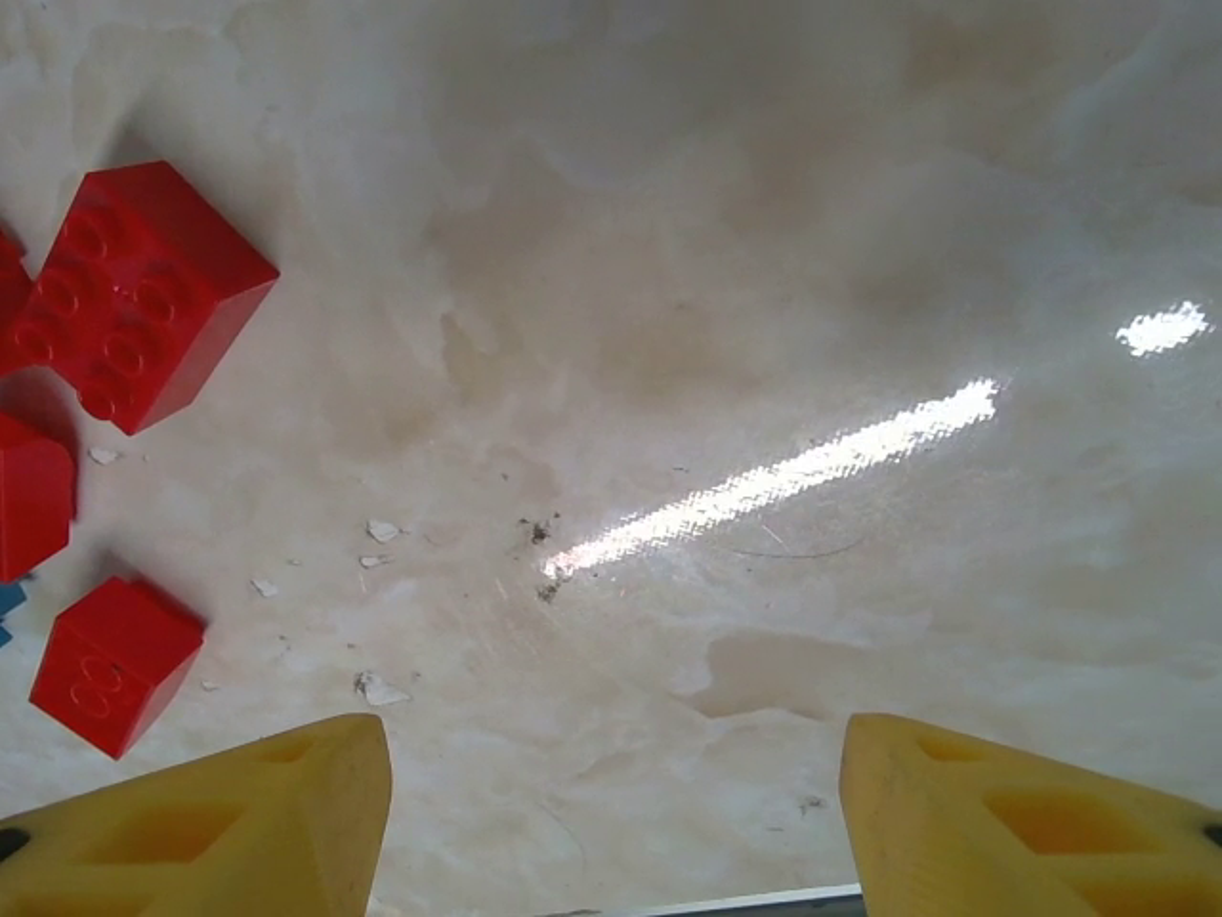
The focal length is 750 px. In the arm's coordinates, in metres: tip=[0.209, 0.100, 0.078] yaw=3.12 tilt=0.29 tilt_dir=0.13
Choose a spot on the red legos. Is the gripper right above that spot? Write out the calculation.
Red legos: pixel (134, 287)
Going straight down, the gripper lands at: (712, 479)
Gap right in the picture ≈ -0.110 m
Gap up in the picture ≈ 0.039 m
Picture right, in the arm's axes = (cos(yaw), sin(yaw)) = (cos(3.12), sin(3.12)) = (-1.000, 0.022)
Picture up, in the arm's axes = (-sin(yaw), cos(yaw)) = (-0.022, -1.000)
Move = gap right × picture right + gap up × picture up = -0.110 × (-1.000, 0.022) + 0.039 × (-0.022, -1.000) = (0.109, -0.041) m
Target = tip + move = (0.209, 0.100) + (0.109, -0.041) = (0.318, 0.059) m
Length of the move = √(0.109² + (-0.041)²) = 0.116 m
Lined up (within 0.02 m)? 0.116 ≥ 0.02, so no
